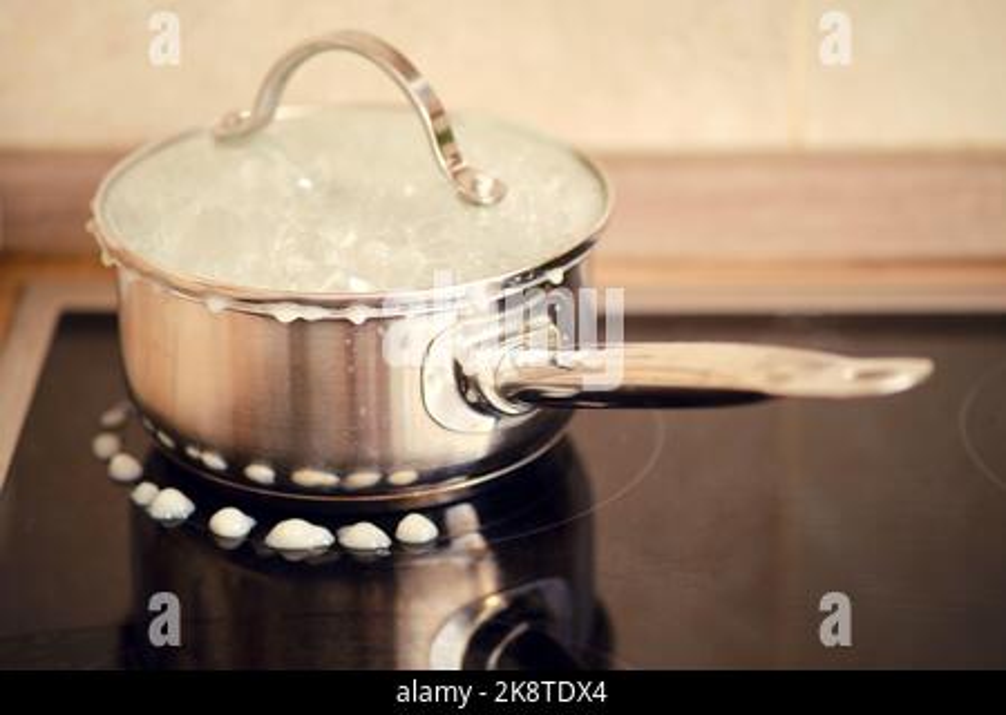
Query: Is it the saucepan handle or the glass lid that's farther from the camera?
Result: The glass lid
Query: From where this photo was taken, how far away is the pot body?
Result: ~81.4 cm
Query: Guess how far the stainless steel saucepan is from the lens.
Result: ~80.4 cm
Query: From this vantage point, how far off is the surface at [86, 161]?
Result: ~103.3 cm
